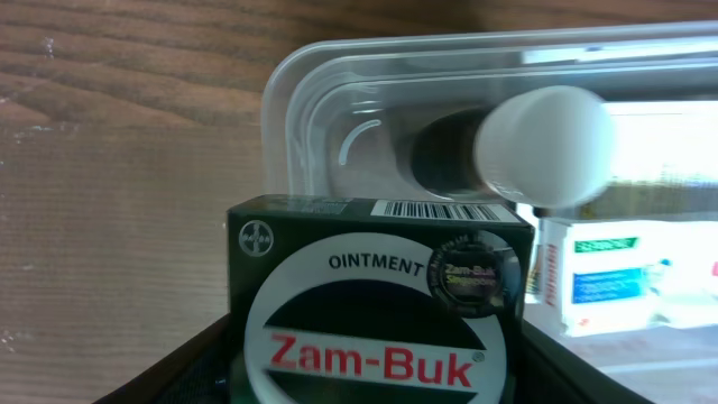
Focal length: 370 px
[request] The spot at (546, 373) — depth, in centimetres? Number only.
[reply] 6.3
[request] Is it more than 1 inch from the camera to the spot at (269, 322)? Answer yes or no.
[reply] yes
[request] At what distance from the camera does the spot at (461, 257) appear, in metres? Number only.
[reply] 0.070
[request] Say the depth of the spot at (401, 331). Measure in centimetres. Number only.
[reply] 7.3
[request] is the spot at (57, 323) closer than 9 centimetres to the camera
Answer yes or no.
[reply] no
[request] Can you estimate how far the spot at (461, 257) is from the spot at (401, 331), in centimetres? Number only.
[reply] 1.9
